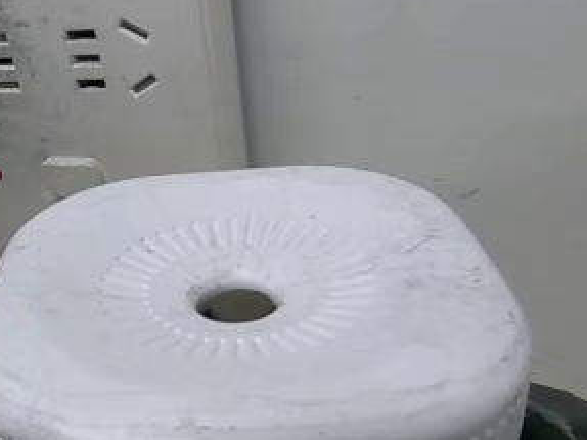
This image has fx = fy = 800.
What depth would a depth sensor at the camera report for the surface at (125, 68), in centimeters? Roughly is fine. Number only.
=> 20
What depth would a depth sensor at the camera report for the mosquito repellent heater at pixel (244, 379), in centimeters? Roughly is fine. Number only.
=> 7
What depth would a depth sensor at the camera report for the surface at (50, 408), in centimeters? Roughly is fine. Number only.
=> 7
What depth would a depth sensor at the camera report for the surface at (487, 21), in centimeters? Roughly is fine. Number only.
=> 19
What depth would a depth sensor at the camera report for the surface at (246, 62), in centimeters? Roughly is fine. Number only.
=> 22
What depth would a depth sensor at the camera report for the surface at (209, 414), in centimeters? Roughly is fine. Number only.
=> 6
